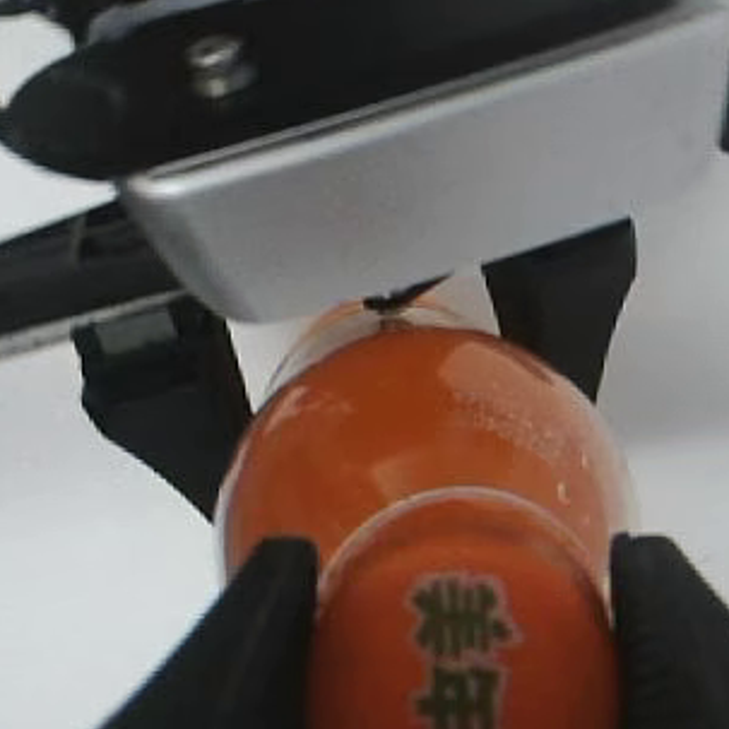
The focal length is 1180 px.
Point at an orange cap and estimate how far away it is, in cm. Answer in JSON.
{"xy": [465, 660], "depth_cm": 9.9}
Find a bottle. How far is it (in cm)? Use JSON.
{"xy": [407, 443], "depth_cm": 14.7}
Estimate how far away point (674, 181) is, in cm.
14.3
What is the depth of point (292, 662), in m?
0.099
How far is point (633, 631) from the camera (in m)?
0.101
